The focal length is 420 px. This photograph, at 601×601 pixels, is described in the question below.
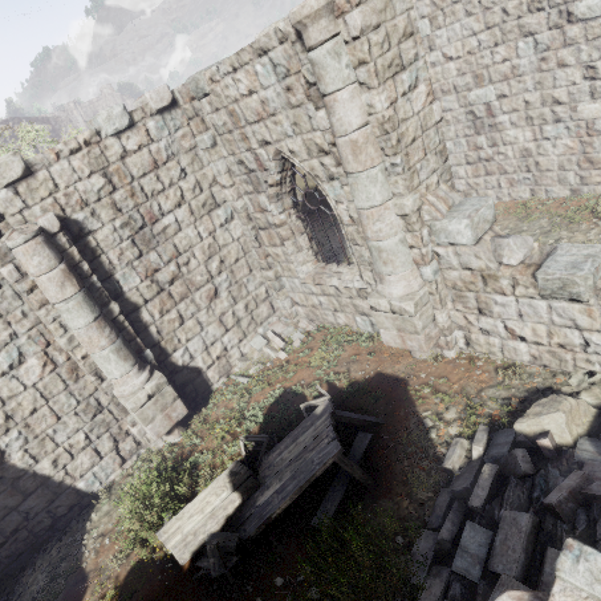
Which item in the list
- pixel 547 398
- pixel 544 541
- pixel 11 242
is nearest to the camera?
pixel 544 541

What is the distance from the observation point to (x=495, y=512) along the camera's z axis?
17.7 ft

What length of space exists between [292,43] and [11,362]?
7535mm

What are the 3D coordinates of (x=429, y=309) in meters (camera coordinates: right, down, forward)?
(2.37, 0.19, 8.14)

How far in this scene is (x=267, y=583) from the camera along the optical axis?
6.10m

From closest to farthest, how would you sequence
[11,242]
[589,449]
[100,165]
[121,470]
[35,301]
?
1. [589,449]
2. [11,242]
3. [35,301]
4. [100,165]
5. [121,470]

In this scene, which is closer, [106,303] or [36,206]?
[36,206]

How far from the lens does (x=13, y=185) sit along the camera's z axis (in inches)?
294

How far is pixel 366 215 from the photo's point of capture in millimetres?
7403

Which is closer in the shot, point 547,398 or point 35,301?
point 547,398

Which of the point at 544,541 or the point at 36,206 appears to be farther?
the point at 36,206

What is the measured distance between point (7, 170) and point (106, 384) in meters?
4.50

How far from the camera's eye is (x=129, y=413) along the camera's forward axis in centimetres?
916

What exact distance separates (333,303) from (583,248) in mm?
5241

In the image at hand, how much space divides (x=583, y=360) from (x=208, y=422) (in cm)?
749

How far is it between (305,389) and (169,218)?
4969 mm

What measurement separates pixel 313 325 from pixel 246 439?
432 centimetres

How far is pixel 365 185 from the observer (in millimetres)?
7061

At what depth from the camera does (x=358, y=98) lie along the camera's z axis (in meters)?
6.48

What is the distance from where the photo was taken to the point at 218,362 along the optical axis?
10.9 metres

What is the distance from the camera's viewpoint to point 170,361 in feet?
32.9

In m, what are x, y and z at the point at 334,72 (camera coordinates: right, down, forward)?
(0.46, -3.23, 6.27)

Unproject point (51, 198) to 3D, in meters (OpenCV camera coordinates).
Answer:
(-4.81, -1.96, 7.90)
